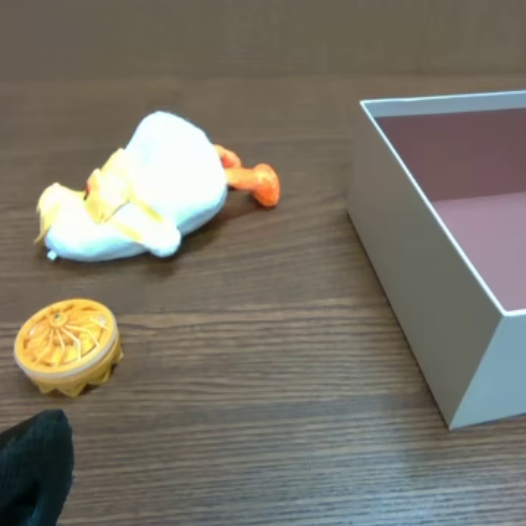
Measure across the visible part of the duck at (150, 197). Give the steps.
Real size: about 7.5 cm
Edge pixels: (126, 146), (175, 250)
Size in pixels = sqrt((175 - 126)^2 + (250 - 146)^2) = 115 px
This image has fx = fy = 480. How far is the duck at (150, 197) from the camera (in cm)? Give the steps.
Distance from the camera = focal length * real size / size in pixels = 480 * 7.5 / 115 = 31.3 cm
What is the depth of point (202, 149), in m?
0.322
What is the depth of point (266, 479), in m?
0.225
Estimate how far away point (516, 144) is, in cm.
36.3
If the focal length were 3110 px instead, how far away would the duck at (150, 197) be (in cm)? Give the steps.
Distance from the camera = focal length * real size / size in pixels = 3110 * 7.5 / 115 = 202.8 cm
